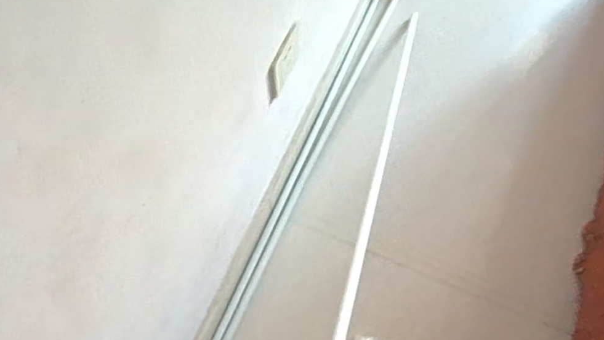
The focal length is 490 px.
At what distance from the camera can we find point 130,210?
407mm

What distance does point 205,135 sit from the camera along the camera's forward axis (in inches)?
20.42

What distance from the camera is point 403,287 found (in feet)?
3.220

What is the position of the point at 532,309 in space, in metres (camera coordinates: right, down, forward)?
(0.443, 0.269, 0.975)

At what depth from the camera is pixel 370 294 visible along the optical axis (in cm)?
98.5

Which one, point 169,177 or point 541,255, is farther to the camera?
point 541,255

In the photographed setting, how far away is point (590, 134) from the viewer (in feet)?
3.868

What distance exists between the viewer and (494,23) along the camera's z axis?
131.2 cm

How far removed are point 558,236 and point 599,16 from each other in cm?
62.4

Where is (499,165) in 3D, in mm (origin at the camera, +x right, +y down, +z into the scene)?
(451, -11, 1146)

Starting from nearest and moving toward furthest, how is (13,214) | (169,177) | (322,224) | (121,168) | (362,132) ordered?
(13,214) → (121,168) → (169,177) → (322,224) → (362,132)

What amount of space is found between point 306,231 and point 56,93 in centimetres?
73.4

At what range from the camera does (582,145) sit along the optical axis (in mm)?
1169

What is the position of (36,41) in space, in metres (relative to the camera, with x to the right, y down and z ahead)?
(-0.146, -0.070, 0.261)

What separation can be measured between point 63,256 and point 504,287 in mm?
891

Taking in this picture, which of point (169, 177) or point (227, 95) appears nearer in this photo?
point (169, 177)

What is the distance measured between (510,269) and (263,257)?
0.502 m

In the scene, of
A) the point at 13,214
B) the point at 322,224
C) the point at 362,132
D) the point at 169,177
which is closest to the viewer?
the point at 13,214

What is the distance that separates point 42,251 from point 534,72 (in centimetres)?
121.9

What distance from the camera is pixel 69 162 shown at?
0.313 metres

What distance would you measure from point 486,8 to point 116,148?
122.1cm

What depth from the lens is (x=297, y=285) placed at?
0.923 meters

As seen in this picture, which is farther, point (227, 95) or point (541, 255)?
point (541, 255)
